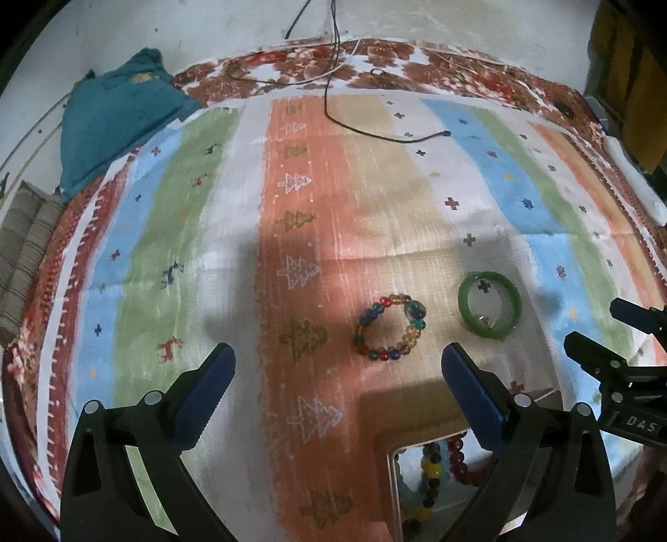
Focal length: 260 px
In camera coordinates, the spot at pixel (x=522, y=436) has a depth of 5 centimeters.
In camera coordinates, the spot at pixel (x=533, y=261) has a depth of 25 centimeters.
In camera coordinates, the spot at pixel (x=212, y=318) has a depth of 22 centimeters.
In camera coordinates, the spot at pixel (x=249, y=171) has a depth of 32 centimeters.
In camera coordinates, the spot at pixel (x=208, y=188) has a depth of 30 centimeters.
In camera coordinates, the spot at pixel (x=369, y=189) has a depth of 30 centimeters.
